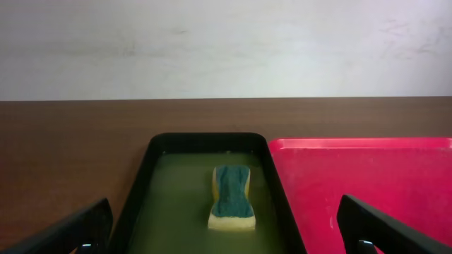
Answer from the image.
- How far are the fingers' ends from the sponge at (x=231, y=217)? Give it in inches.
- ~7.1 inches
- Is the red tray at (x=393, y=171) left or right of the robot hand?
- right
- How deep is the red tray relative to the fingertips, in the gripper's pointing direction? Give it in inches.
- ~9.3 inches
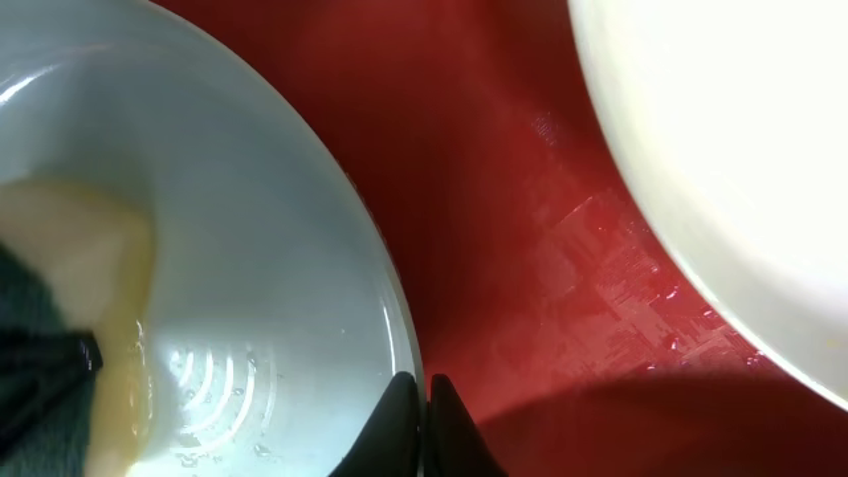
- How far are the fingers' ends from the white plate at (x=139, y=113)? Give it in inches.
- ~4.0 inches
